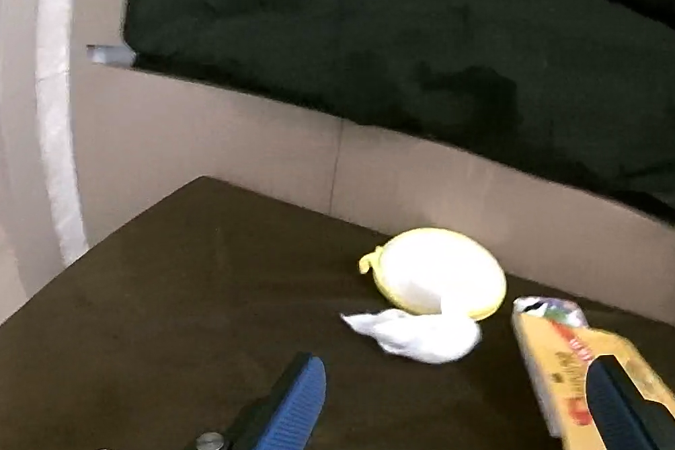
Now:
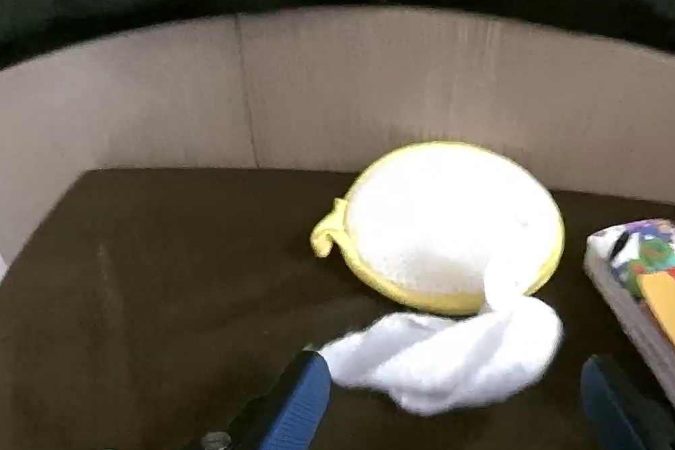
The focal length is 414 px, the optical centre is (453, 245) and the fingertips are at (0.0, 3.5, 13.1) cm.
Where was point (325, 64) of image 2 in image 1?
[388, 164]
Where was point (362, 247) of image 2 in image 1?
[384, 275]
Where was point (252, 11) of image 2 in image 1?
[353, 119]
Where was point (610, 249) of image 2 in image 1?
[525, 307]
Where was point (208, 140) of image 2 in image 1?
[300, 188]
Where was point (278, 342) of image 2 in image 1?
[326, 311]
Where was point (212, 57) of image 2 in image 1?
[319, 138]
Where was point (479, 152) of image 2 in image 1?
[467, 241]
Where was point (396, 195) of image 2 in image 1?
[410, 253]
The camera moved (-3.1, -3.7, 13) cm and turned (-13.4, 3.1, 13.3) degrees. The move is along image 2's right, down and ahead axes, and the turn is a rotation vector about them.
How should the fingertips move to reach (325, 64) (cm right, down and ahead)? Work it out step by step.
Match in image 1: (388, 164)
Lens distortion: too large to triangulate
Depth ≈ 19.5 cm
Right of the camera ≈ -6.8 cm
Down from the camera ≈ -9.5 cm
From the fingertips = (right, down, depth) − fingertips = (-6.8, -9.5, 19.5) − (0.0, 3.5, 13.1) = (-6.8, -13.0, 6.4) cm
Is that point where the fingertips would close? no
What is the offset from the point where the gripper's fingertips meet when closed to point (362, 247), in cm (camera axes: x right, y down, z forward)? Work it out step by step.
Match in image 1: (384, 275)
Lens distortion: small
With the camera's turn undone = (384, 275) rotated by (13.4, -3.1, -13.3) degrees = (358, 196)
Parallax in y = 196 − 247 = -51 px
Pixels from centre = 196 − 245 = -49 px
Depth = (focal length × move down − pixels from centre × move ahead) ÷ parallax = (414 × (-3.7) − (-49) × 13) ÷ (-51) = (-1531.8 − (-637)) ÷ (-51) = -894.8 ÷ (-51) = 17.5 cm
Right of the camera = (x − centre x) × depth ÷ focal length = (362 − 453) × 17.5 ÷ 414 = -3.8 cm
Down from the camera = (y − centre y) × depth ÷ focal length = (247 − 245) × 17.5 ÷ 414 = 0.1 cm
From the fingertips = (right, down, depth) − fingertips = (-3.8, 0.1, 17.5) − (0.0, 3.5, 13.1) = (-3.8, -3.4, 4.4) cm
Is that point where the fingertips would close? no
